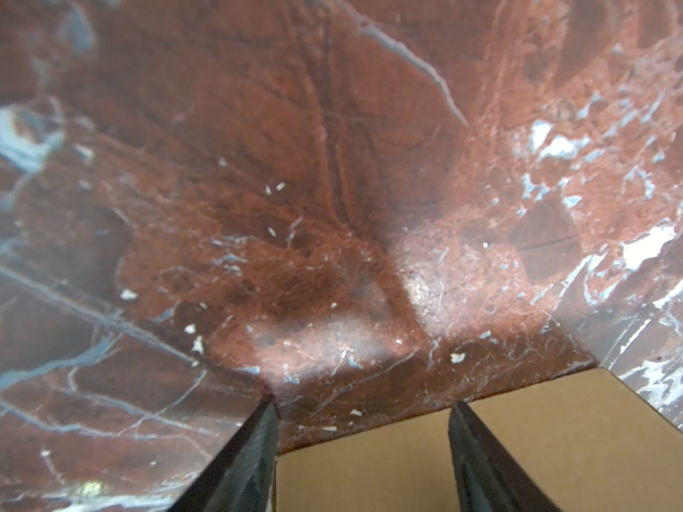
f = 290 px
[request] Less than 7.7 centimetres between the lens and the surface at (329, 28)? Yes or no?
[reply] Yes
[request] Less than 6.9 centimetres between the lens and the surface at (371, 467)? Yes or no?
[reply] No
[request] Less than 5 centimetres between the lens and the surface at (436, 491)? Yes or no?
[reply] No
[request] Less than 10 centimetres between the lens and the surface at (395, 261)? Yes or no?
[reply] Yes
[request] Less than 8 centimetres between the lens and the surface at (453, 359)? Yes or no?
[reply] No
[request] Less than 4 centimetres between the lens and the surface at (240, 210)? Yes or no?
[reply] No
